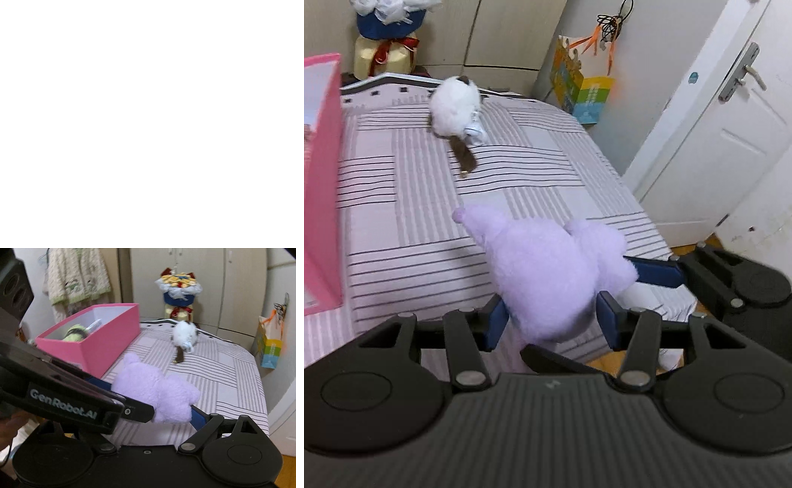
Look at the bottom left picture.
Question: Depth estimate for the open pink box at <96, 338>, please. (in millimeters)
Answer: Depth: 262 mm.

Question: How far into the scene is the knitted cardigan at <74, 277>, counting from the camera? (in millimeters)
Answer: Maybe 735 mm.

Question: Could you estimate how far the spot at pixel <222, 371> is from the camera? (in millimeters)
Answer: Roughly 322 mm from the viewpoint.

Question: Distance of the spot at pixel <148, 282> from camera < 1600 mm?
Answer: yes

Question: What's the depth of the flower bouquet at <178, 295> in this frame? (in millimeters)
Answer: I'd say 658 mm.

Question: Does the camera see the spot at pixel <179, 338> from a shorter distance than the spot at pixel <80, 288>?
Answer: yes

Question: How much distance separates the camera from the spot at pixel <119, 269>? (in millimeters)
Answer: 688 mm, roughly.

